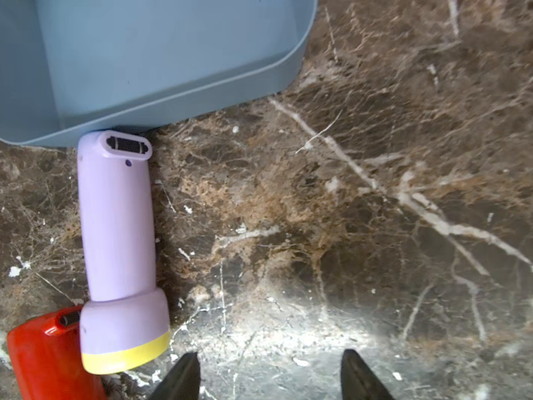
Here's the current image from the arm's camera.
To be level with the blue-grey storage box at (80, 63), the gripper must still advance 13.5cm.
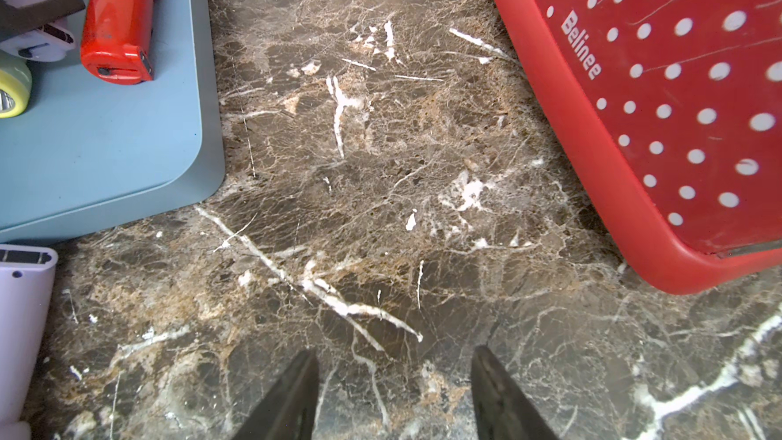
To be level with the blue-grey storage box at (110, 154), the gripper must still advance 14.3cm.
